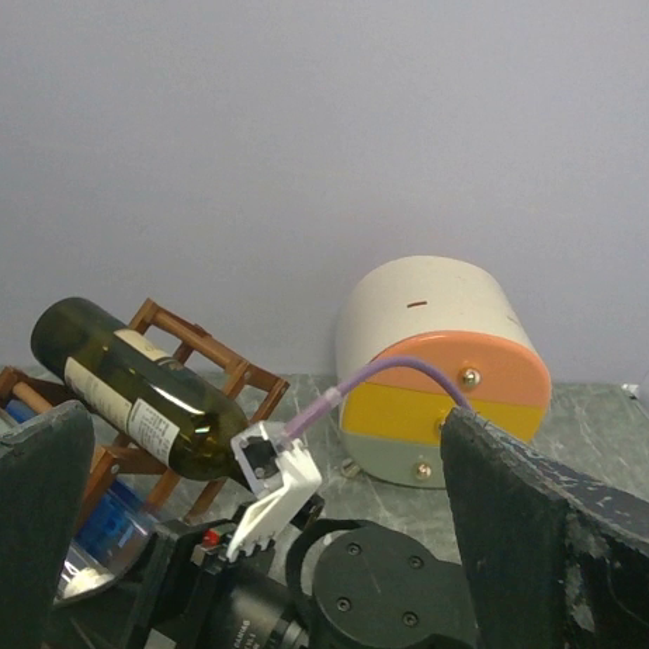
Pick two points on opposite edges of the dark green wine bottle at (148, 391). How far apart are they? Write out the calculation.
Real span ≈ 7.3 cm
Endpoints: (119, 431), (172, 359)
Span in the image = √((172 - 119)² + (431 - 359)²) = 89 px
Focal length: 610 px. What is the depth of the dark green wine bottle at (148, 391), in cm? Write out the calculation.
Depth = focal length · real span / span in the image = 610 · 7.3 / 89 = 50.0 cm
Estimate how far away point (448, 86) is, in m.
0.69
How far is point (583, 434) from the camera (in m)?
0.94
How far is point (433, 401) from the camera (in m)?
0.67
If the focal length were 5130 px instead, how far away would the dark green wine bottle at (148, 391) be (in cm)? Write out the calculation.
Depth = focal length · real span / span in the image = 5130 · 7.3 / 89 = 420.8 cm
